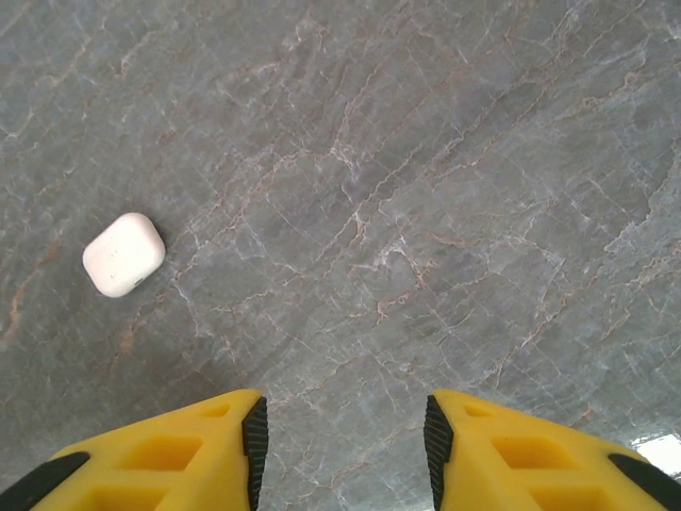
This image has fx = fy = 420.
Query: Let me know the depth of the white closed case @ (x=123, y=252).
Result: Approximately 0.283 m.
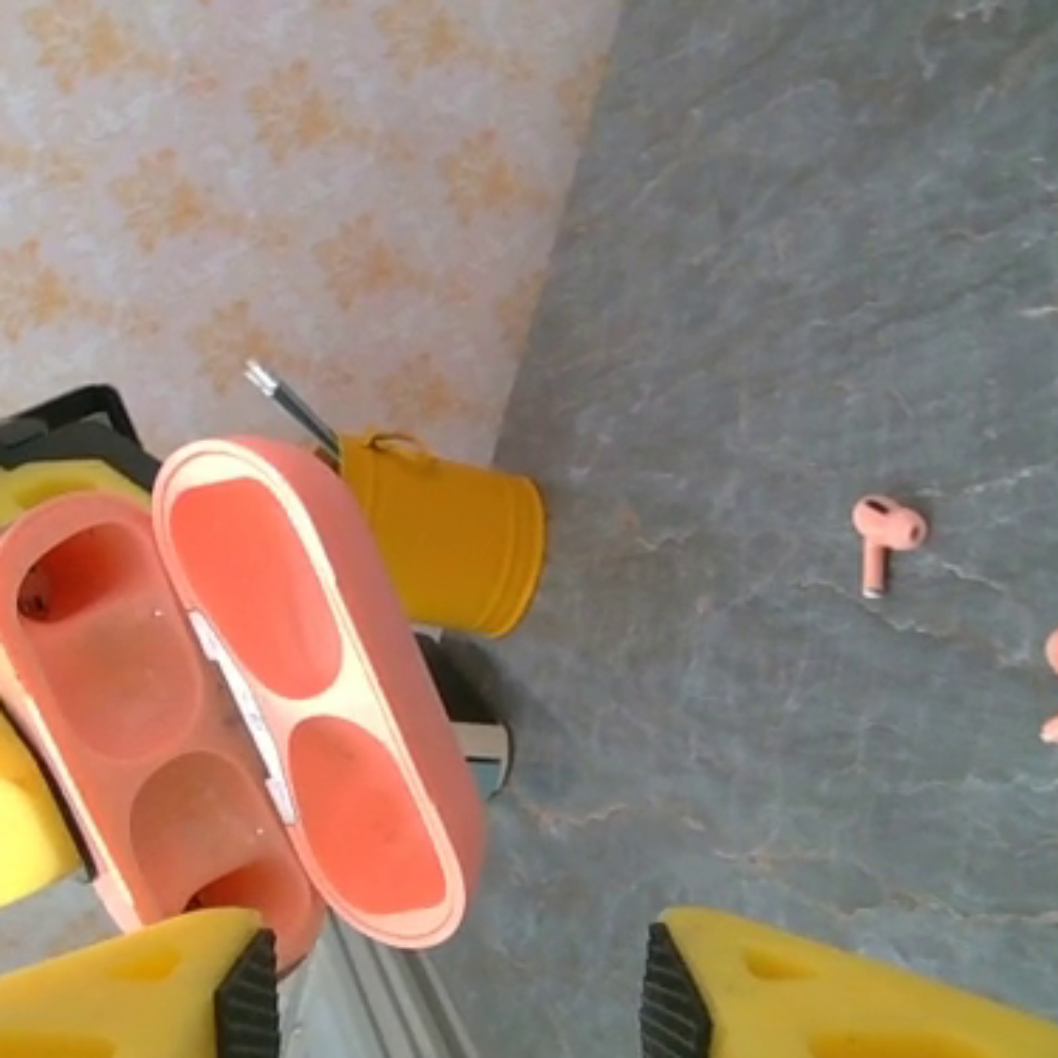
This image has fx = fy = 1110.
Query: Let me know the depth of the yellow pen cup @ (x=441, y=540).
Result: Approximately 0.567 m.
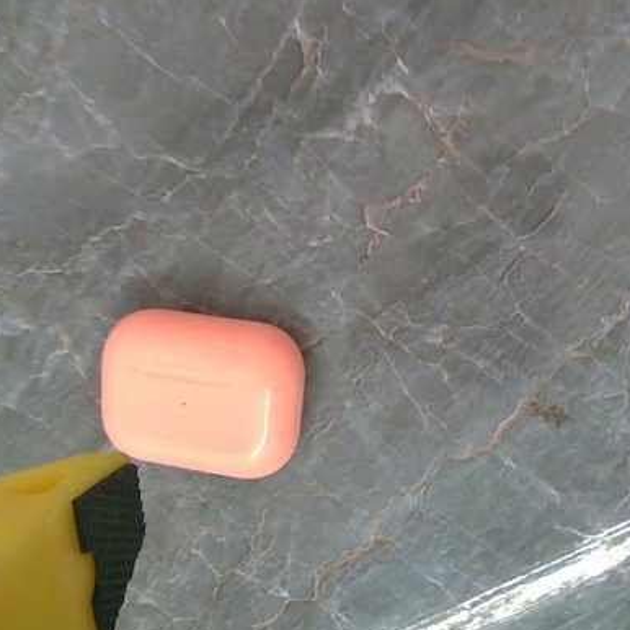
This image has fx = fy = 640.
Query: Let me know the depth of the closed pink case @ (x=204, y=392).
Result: Approximately 0.174 m.
